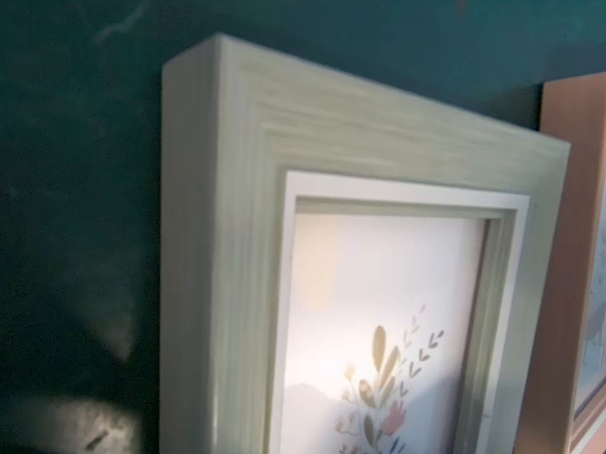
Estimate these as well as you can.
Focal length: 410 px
From where the picture was taken, the surface at x=273, y=196 is about 75 mm away.
Measured from the camera, the closer of the surface at x=283, y=328 and the surface at x=404, y=441 is the surface at x=283, y=328.
The z-distance from the camera to the surface at x=510, y=38 is 163 mm.
